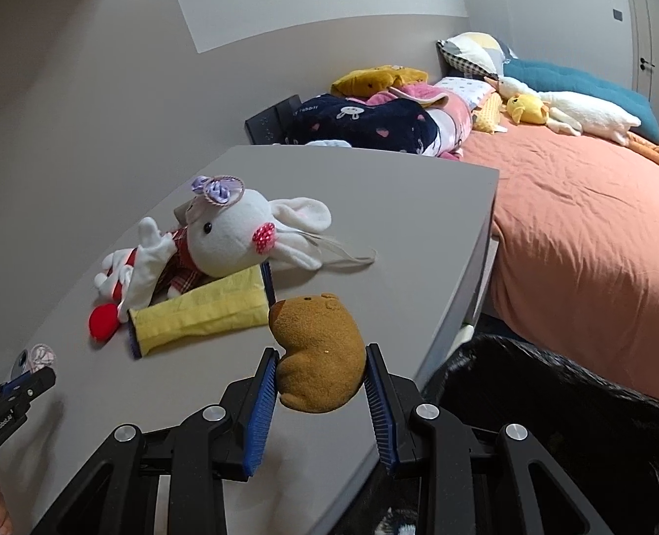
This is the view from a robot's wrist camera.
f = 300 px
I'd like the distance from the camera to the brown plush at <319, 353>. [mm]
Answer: About 102 mm from the camera.
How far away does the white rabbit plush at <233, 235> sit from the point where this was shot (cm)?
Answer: The depth is 22.9 cm.
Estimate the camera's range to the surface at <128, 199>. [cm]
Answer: Its depth is about 42.2 cm.
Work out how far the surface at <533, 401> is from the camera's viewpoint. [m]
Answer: About 0.218 m from the camera.
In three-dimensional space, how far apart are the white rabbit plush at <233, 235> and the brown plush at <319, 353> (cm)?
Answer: Estimated: 15.6 cm.
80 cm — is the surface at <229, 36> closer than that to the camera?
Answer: yes
